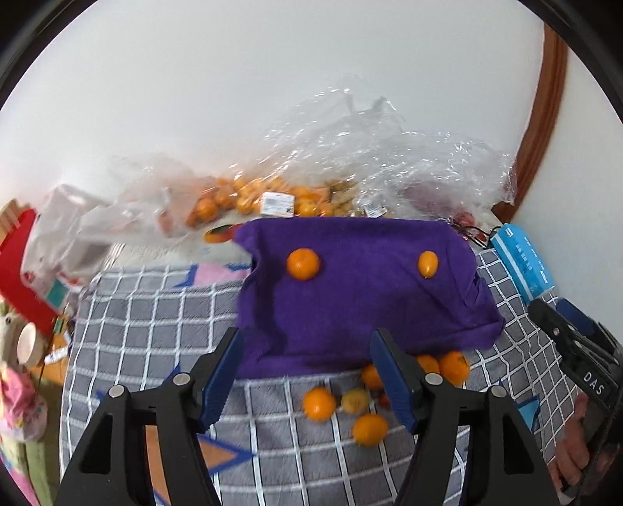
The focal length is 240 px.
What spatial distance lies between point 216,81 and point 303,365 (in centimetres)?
43.2

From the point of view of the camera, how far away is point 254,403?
0.212m

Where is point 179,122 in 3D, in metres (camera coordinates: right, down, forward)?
(-0.228, -0.264, 0.322)

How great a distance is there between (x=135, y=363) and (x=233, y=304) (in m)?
0.148

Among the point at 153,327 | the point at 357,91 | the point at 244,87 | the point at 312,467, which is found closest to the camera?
the point at 312,467

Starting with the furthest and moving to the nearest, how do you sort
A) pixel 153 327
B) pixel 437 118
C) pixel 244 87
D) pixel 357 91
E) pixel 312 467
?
pixel 437 118 → pixel 357 91 → pixel 244 87 → pixel 153 327 → pixel 312 467

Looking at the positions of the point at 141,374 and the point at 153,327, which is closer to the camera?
the point at 141,374

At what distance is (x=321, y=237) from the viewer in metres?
0.348

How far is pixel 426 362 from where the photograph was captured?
221 mm

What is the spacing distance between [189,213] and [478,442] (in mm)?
362

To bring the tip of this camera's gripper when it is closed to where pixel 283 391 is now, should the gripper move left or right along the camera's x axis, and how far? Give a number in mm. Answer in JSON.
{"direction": "left", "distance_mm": 24}

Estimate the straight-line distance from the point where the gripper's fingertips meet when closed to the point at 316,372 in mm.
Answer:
122

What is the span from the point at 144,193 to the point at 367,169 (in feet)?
1.082

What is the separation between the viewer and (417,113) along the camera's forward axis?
1.175ft

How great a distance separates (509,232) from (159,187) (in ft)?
1.858

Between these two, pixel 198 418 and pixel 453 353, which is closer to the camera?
pixel 198 418

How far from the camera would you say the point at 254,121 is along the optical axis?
1.159 ft

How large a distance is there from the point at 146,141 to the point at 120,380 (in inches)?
15.98

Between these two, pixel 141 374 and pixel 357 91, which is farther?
pixel 357 91

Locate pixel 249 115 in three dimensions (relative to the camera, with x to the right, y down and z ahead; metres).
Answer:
(-0.100, -0.267, 0.342)

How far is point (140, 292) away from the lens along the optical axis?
274mm

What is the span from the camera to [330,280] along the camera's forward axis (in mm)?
314

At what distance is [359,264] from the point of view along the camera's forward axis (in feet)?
1.101

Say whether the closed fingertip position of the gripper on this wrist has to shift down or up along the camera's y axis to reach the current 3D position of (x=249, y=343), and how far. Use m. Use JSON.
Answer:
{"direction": "down", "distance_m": 0.034}

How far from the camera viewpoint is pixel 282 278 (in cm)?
30.9

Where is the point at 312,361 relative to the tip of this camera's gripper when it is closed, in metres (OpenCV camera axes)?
(0.004, 0.050, 0.083)

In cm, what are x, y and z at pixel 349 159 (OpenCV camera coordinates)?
(6.8, -18.3, 36.3)
